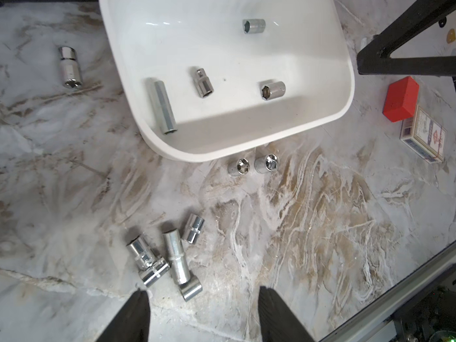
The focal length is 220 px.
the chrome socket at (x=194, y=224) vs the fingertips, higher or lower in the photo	higher
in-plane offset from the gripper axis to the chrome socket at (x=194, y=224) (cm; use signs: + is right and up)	[-1.1, -5.1]
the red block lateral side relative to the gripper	right
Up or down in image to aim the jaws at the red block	up
